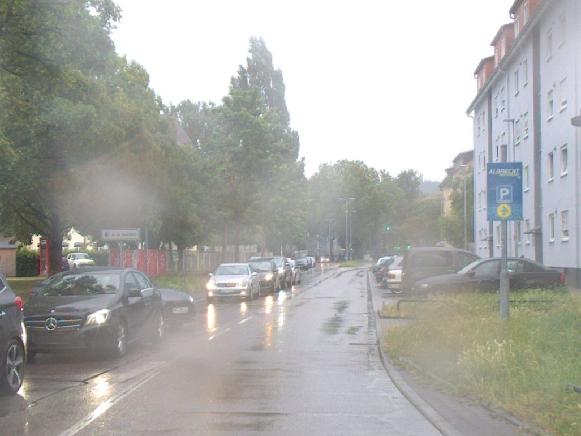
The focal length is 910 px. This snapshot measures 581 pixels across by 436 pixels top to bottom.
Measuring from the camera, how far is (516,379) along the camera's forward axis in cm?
957

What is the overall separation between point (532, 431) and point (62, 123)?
25.1 meters

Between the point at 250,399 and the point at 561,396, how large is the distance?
3.43 meters

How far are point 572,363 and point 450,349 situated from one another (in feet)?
8.11

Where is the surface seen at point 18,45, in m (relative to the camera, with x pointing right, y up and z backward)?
(-5.07, 3.07, -16.96)

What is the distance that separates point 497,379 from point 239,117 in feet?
147

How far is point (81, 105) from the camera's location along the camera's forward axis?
3219 centimetres

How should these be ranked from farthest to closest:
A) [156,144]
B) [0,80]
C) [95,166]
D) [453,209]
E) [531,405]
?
1. [453,209]
2. [156,144]
3. [95,166]
4. [0,80]
5. [531,405]

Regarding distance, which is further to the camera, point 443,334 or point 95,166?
point 95,166

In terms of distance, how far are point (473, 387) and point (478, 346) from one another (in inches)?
43.7

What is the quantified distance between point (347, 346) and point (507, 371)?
7.20 metres

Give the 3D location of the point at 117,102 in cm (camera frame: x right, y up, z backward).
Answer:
(-802, 508, -4218)

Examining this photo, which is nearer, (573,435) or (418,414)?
(573,435)

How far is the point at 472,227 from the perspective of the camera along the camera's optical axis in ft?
257

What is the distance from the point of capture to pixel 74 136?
31.1 metres

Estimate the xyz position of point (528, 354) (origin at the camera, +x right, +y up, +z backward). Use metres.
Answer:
(2.66, -1.45, -10.34)

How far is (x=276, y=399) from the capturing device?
33.9 feet

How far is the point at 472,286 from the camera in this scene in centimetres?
2688

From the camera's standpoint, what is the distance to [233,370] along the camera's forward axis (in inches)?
512

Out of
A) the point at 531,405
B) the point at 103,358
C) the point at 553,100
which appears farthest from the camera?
the point at 553,100

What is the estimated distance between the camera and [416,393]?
10.4 meters

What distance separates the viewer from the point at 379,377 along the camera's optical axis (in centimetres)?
1250

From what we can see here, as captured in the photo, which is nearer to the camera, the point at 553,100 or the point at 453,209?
the point at 553,100
